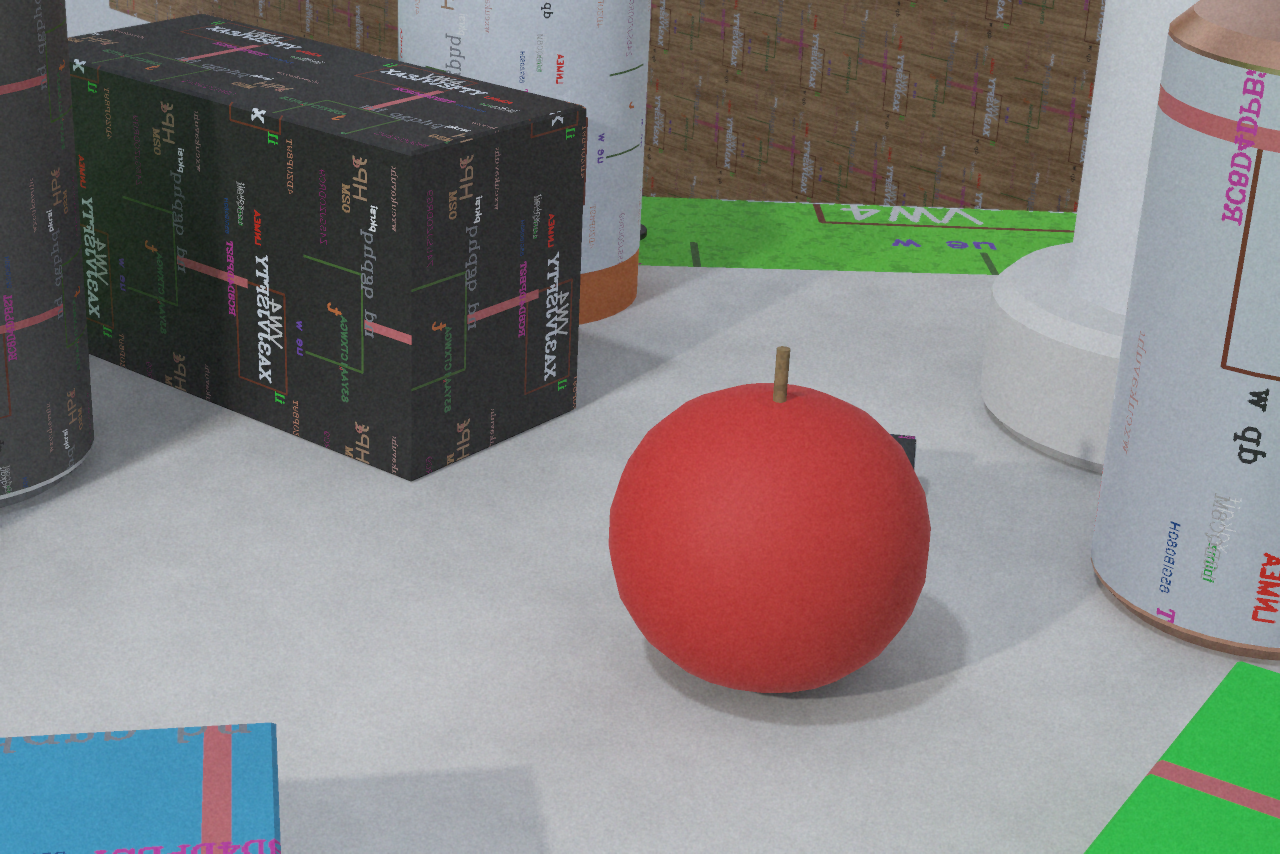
distance camera to the box seen at column 329, row 237 (millimeters):
456
point column 136, row 267 range from camera (millimeters):
503
estimated depth of point column 188, row 198 (millimeters):
483
range to point column 1115, row 350 (millimeters):
472
estimated depth of point column 1254, row 97 (millimeters):
366
depth at point column 897, row 102 (millimeters):
3401
